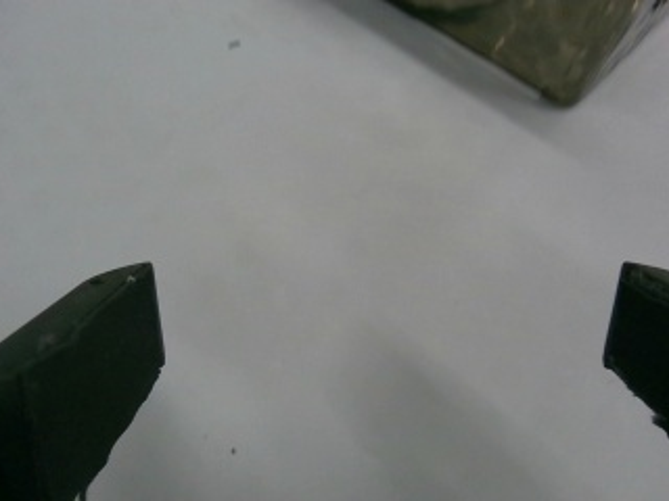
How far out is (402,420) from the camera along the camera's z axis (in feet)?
0.458

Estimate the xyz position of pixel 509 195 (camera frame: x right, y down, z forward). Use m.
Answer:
(0.068, -0.022, 0.177)

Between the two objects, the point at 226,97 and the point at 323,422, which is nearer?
the point at 323,422

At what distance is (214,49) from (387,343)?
0.520 feet

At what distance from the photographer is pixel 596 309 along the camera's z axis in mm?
155

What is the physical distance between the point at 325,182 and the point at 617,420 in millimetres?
128

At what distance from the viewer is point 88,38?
0.216 m

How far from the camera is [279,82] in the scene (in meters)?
0.203

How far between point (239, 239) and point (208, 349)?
0.041m

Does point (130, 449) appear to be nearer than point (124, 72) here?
Yes

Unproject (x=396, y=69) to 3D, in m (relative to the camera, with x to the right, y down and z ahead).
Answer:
(0.028, -0.083, 0.207)

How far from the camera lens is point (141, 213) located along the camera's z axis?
0.564 ft

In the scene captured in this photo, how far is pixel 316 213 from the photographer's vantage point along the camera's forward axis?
0.172 metres

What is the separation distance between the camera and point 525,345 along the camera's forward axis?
0.150 meters

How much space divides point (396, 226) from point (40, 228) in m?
0.132

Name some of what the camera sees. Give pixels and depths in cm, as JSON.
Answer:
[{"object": "basket", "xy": [546, 53], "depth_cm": 18.1}]

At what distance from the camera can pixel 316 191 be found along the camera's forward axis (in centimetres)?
17.7

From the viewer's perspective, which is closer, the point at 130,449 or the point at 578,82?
the point at 130,449
